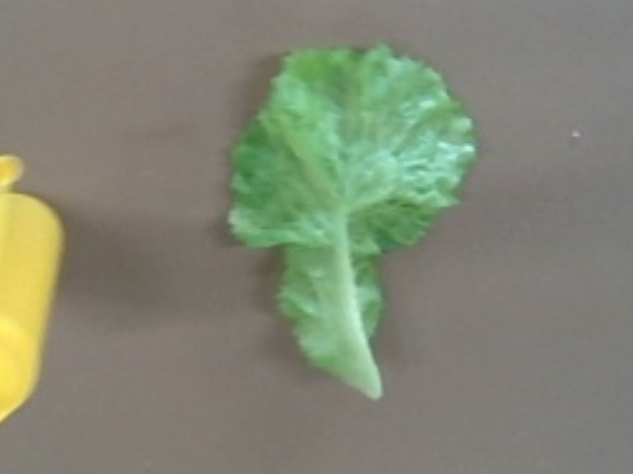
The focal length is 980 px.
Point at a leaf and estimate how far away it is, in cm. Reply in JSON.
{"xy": [346, 172], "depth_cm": 46.6}
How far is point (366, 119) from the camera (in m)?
0.465
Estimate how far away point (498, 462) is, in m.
0.565
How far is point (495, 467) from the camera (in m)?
0.566
